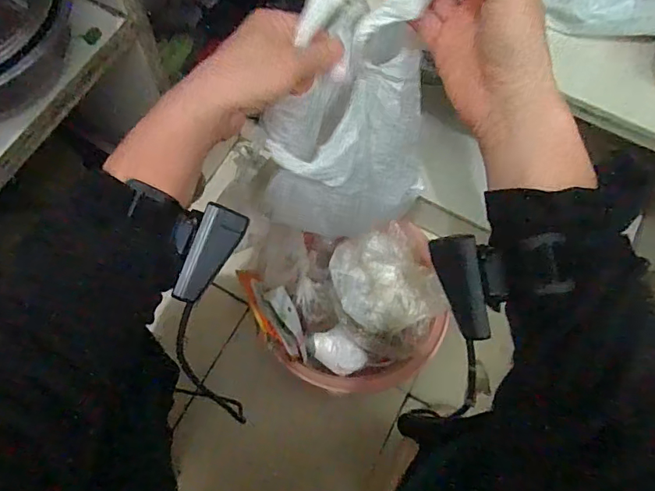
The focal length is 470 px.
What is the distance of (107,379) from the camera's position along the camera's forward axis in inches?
23.52

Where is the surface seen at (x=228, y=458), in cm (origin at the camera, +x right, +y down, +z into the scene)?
(-15.5, 33.3, 73.4)

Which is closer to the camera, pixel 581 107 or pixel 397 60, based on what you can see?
pixel 397 60

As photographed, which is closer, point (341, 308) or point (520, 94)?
point (520, 94)

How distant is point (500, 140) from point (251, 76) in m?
0.17

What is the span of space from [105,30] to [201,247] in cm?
32.5

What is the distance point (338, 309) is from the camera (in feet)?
2.37

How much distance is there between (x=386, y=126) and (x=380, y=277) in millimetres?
331

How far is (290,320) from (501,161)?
440mm

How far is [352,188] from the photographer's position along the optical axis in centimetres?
46.7

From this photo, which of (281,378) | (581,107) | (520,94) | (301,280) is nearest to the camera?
(520,94)

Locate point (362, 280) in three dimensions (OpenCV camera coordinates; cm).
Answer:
(5.5, 5.6, 74.0)

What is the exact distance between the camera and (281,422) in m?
0.77

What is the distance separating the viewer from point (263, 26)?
1.071 feet

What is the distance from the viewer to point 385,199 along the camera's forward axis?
1.652ft

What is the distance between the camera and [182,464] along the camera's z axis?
0.71 meters

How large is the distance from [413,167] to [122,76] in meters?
0.35

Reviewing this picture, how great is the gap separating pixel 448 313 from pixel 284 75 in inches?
18.95

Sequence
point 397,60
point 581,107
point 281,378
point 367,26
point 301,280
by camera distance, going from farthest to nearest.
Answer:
1. point 281,378
2. point 301,280
3. point 581,107
4. point 397,60
5. point 367,26

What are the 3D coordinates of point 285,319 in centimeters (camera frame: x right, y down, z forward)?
(-6.2, 10.7, 68.2)

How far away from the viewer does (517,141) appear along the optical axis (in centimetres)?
29.1

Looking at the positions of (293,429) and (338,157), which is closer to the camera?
(338,157)

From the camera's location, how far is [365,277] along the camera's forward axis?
741 mm
